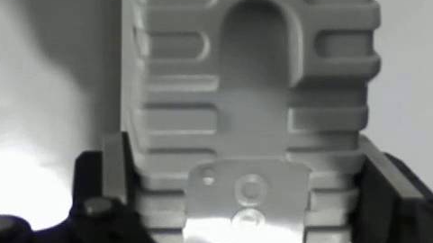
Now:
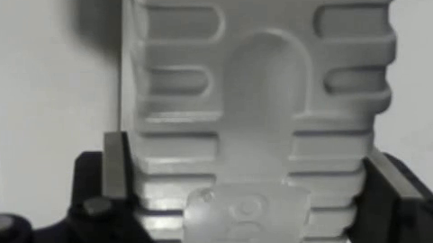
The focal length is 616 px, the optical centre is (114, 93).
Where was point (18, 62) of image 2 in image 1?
out of view
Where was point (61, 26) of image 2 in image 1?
out of view
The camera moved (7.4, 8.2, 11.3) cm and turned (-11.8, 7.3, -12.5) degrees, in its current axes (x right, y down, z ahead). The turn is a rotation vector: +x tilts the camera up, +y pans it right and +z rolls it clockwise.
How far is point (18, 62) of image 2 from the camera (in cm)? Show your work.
In image 1: out of view, so can't triangulate
Estimated depth ≈ 18.2 cm
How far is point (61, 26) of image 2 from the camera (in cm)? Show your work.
In image 1: out of view, so can't triangulate
Estimated depth ≈ 17.7 cm
